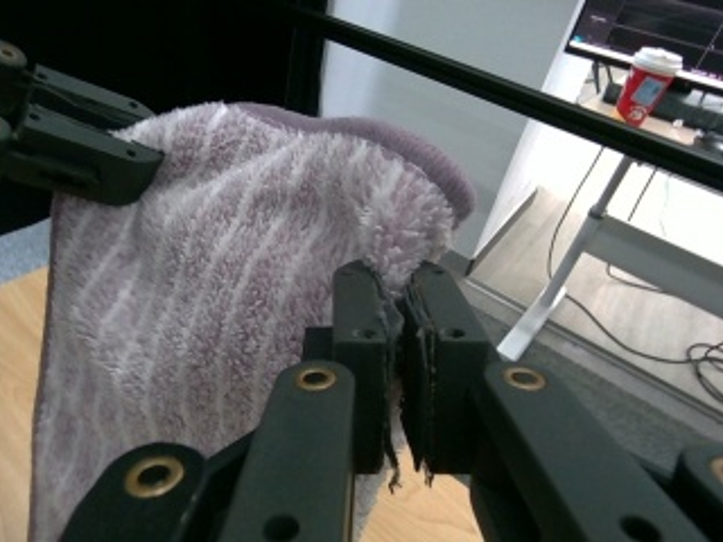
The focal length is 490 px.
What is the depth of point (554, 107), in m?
0.824
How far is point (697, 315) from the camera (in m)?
1.852
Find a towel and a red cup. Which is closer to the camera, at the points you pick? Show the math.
Towel: pixel (208, 306), depth ≈ 14.7 cm
Red cup: pixel (645, 84), depth ≈ 95.9 cm
Compare the depths: 14.7 < 95.9
Closer: towel
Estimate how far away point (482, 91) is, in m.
0.877
